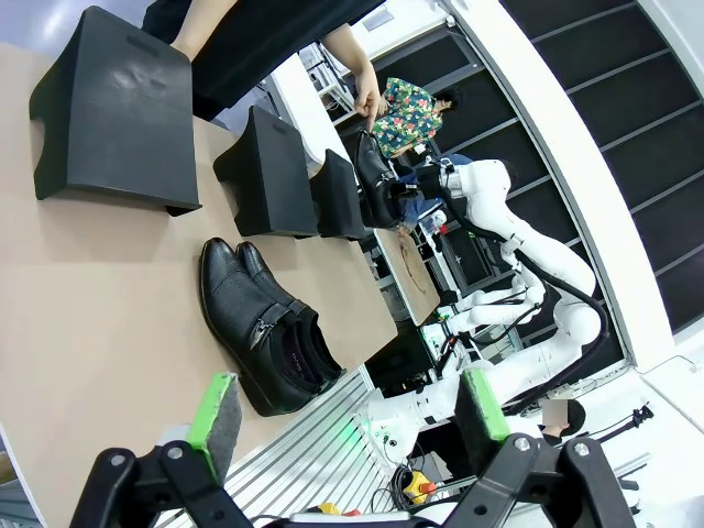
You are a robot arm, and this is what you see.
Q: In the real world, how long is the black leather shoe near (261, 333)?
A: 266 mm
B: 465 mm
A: A
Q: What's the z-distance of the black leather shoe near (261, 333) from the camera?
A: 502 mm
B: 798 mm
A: A
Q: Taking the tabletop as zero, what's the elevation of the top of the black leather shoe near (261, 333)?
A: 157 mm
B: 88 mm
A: B
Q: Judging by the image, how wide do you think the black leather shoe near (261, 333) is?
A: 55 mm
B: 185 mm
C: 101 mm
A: C
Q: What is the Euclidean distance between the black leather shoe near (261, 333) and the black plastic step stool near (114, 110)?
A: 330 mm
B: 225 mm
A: A
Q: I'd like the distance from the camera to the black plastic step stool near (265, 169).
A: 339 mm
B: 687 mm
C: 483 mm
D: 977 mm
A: B
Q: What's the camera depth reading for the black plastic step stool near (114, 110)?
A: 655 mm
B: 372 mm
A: B
